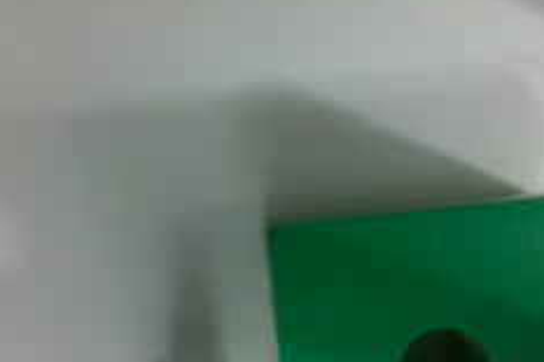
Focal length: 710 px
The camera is 15.9 cm above the table.
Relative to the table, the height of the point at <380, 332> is 3.0 cm.
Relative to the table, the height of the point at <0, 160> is 0.0 cm.
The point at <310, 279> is 3.0 cm above the table.
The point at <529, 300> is 3.0 cm above the table.
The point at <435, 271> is 3.0 cm above the table.
